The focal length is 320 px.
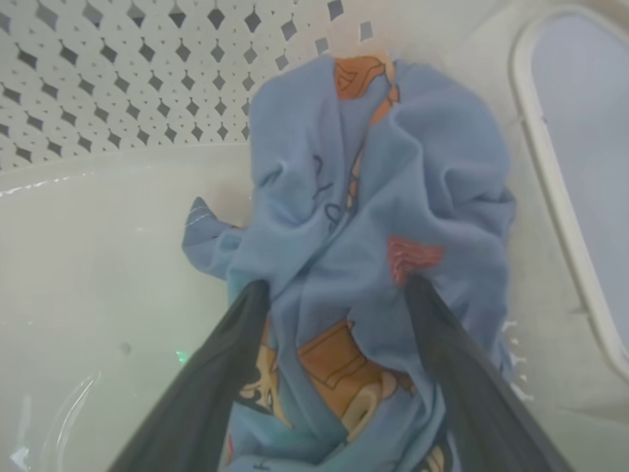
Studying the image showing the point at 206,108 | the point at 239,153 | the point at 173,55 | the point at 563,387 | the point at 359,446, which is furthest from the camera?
the point at 563,387

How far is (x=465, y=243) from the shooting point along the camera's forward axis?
0.285 feet

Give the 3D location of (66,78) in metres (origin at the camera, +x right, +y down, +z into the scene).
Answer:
(-0.092, -0.059, 0.127)

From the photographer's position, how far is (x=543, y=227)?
26.4cm

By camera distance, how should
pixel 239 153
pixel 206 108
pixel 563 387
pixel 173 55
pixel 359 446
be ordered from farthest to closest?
pixel 563 387, pixel 239 153, pixel 206 108, pixel 173 55, pixel 359 446

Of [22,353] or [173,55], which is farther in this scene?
[22,353]

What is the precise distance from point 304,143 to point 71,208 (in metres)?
0.14

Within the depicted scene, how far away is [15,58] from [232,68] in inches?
2.82

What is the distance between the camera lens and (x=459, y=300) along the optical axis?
0.311ft

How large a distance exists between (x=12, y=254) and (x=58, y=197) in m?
0.04

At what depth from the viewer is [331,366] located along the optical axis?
0.10 metres

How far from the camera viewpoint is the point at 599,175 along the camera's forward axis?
0.29m

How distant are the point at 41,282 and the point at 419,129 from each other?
0.616ft

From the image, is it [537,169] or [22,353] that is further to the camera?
[537,169]

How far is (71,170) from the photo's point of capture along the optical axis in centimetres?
16.8

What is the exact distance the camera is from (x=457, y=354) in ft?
0.23

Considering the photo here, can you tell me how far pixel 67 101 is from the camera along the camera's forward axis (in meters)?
0.14

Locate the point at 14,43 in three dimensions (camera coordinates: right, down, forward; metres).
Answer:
(-0.097, -0.062, 0.109)

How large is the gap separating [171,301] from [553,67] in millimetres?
395

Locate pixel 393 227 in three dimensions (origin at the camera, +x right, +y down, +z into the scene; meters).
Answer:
(0.022, -0.002, 0.085)

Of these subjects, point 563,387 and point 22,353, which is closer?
point 22,353

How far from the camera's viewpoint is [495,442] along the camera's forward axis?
5.3 centimetres

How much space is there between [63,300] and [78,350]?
0.084 feet
